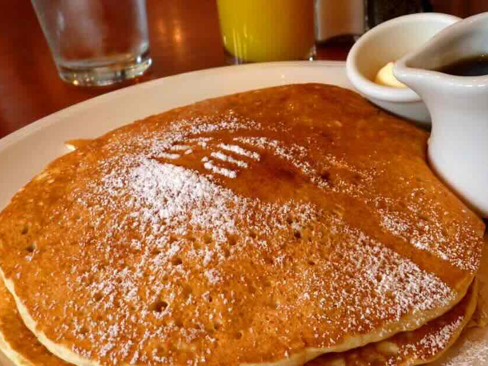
Prompt: How far away does the surface at (477, 128) sit from the point where this was shot (mm)?
Response: 322 mm.

Prompt: For this photo, is the pancake at (236, 239) or the small white bowl at (391, 51) closer to the camera?
Response: The pancake.

Prompt: What's the camera's distance to the surface at (371, 182) (mm)?
Response: 332 mm.

Prompt: distance the pancake at (236, 239) and the small white bowl at (391, 51)
I need it in mm.
Response: 154 mm.

Prompt: Estimate depth: the surface at (313, 343). I need it in mm.
Response: 279 mm.

Prompt: How far does the surface at (463, 349) lie from the point of view of this shot (mm)?
Response: 293 mm.

Prompt: Quick check: how far is the surface at (477, 128) from the surface at (371, 182) (mm)?
Response: 48 mm.

